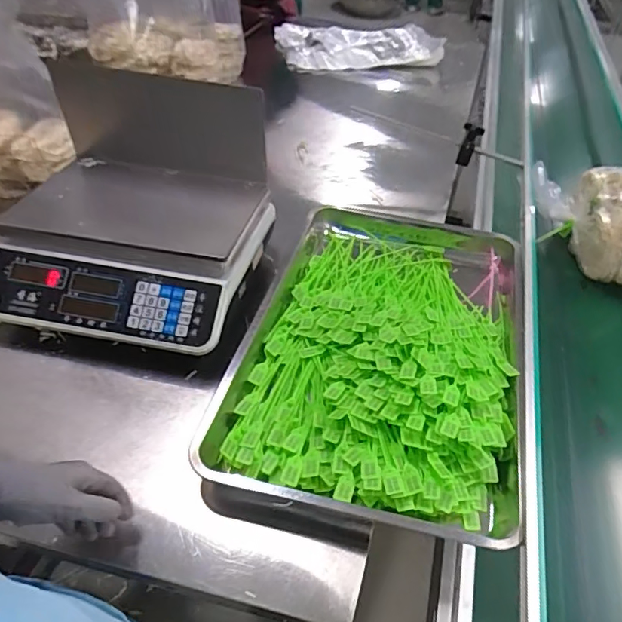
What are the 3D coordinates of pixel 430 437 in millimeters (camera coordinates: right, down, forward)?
(146, 156, 572)

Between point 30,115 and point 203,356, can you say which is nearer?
point 203,356

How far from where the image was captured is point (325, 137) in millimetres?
1310

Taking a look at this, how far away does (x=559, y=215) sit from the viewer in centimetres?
103.1

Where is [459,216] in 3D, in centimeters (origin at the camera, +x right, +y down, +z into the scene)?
(37.3, -23.1, 121.2)

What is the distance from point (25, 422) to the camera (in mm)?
646

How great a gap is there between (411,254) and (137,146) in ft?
1.760

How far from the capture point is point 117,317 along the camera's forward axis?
70.9 centimetres

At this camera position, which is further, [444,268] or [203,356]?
[444,268]

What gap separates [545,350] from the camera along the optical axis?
962 millimetres

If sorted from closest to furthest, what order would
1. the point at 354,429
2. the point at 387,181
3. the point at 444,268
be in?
the point at 354,429, the point at 444,268, the point at 387,181

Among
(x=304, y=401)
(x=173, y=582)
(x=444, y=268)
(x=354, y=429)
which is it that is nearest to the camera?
(x=173, y=582)

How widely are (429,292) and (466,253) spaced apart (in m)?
0.158

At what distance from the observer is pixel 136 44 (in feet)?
4.184

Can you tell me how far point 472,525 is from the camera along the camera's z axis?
21.25 inches

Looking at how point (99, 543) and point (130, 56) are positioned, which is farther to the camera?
point (130, 56)

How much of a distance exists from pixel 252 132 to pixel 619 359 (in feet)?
2.564

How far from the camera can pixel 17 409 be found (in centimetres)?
65.8

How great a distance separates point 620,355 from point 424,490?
0.587m

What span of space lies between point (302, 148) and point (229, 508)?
2.925ft

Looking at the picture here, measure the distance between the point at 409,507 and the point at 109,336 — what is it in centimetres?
46.5

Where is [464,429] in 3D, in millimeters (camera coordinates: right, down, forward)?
(189, 147, 573)

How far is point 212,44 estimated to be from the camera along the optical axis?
55.43 inches
